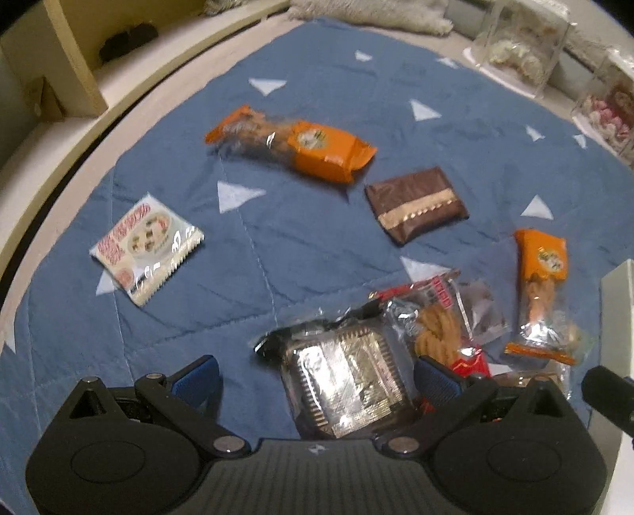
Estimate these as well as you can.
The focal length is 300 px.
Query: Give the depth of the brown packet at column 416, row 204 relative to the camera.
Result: Approx. 8.8 in
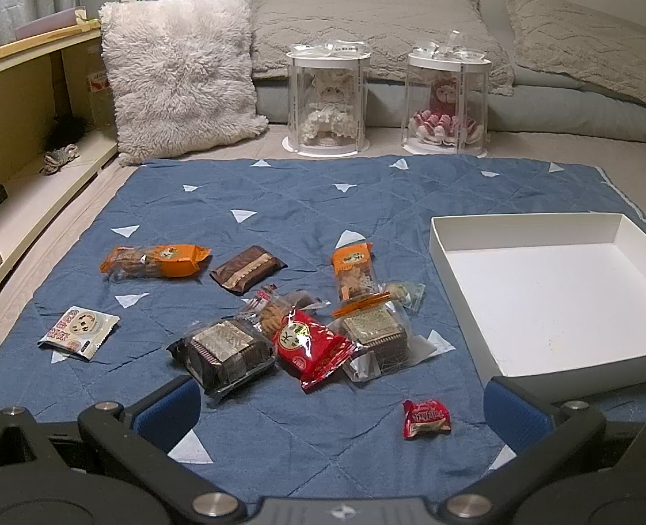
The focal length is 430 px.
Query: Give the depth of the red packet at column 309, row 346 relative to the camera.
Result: Approx. 15.3 in
